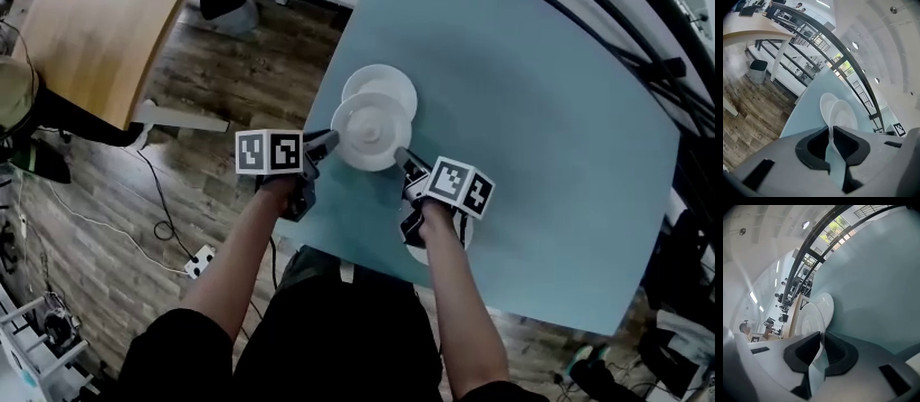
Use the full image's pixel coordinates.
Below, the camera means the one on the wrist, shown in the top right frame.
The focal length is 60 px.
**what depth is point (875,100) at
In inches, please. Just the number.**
30.1

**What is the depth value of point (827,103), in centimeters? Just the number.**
21.1

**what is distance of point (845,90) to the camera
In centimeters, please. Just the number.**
50.0

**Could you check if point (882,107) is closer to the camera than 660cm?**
Yes

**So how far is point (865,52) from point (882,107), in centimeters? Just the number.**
503.7

